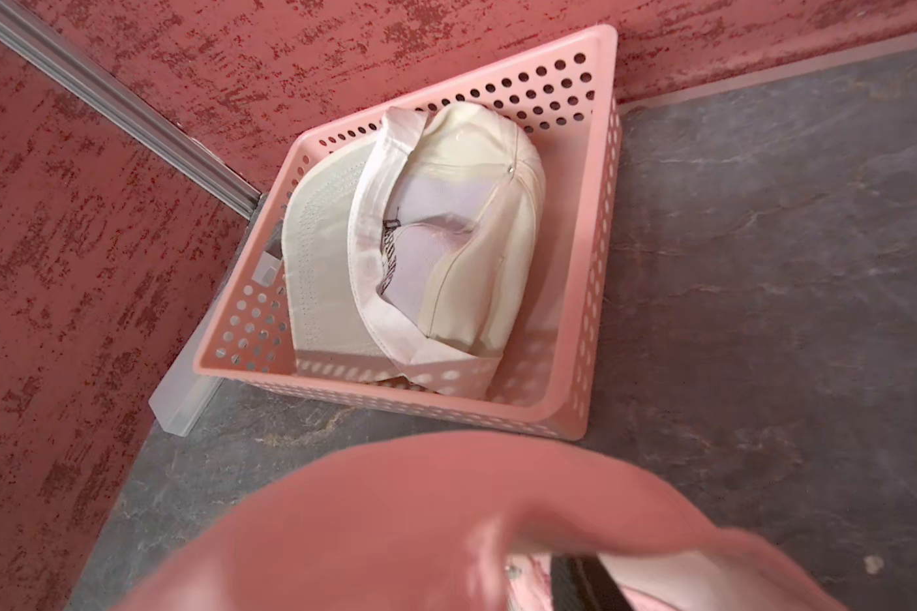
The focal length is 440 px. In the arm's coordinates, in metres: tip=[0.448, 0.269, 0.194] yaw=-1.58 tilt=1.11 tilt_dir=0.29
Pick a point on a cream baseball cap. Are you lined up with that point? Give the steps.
Cream baseball cap: at (455, 246)
Where the gripper would land if it went straight down: (644, 591)
Gap right in the picture ≈ -0.062 m
Gap up in the picture ≈ 0.171 m
Picture right, in the arm's axes = (cos(yaw), sin(yaw)) = (cos(-1.58), sin(-1.58)) = (-0.009, -1.000)
Picture up, in the arm's axes = (-sin(yaw), cos(yaw)) = (1.000, -0.009)
Move = gap right · picture right + gap up · picture up = -0.062 · (-0.009, -1.000) + 0.171 · (1.000, -0.009) = (0.172, 0.060) m
Goal = tip + move = (0.448, 0.269) + (0.172, 0.060) = (0.620, 0.329) m
Distance to move = √(0.172² + 0.060²) = 0.182 m
Lined up (within 0.02 m)? 0.182 ≥ 0.02, so no
